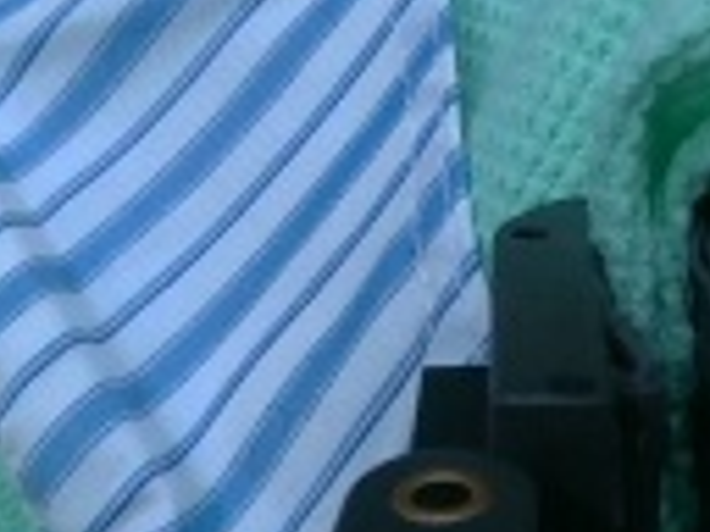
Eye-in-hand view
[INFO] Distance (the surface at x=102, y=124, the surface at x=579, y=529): 7.9 centimetres
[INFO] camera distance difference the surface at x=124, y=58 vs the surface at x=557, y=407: 6.2 centimetres
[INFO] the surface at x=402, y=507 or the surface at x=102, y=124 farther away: The surface at x=102, y=124
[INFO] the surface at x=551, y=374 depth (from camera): 7.6 centimetres
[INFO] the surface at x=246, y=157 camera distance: 12.6 centimetres
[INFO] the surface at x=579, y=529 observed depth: 7.4 centimetres
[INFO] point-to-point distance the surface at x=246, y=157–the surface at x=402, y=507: 6.4 centimetres
